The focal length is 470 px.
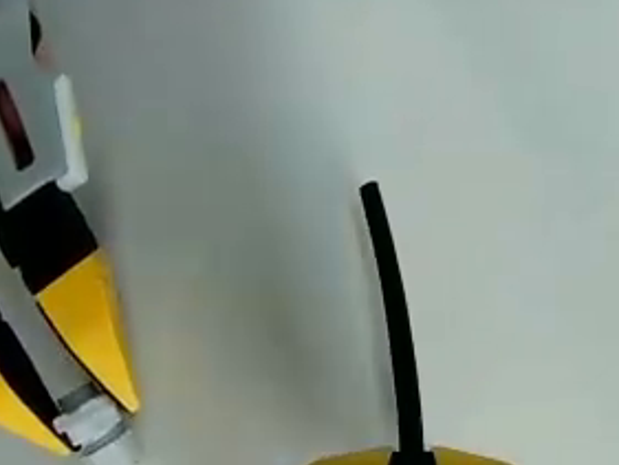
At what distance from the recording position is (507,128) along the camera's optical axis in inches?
6.45

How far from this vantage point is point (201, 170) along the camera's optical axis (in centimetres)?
17.3

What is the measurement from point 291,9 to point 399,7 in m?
0.051

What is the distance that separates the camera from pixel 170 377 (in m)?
0.143

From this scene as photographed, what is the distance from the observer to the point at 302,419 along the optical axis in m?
0.132

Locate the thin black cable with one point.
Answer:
[391, 296]

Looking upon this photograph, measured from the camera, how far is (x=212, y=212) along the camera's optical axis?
0.165 meters

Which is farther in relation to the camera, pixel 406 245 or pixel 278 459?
pixel 406 245

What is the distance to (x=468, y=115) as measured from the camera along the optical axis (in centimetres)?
16.9

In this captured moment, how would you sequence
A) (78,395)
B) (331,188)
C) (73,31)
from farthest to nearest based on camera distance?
(73,31) > (331,188) > (78,395)

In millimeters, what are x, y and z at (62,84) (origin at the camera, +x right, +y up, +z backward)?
(-67, 38, -107)

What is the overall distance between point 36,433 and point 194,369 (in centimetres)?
5.7

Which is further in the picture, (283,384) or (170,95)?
(170,95)

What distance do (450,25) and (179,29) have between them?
131 millimetres

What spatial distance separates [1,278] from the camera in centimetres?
16.7

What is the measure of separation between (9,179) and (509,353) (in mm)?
152

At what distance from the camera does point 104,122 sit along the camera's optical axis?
7.54 inches

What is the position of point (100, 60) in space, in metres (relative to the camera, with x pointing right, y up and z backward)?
(-0.110, 0.085, -0.210)
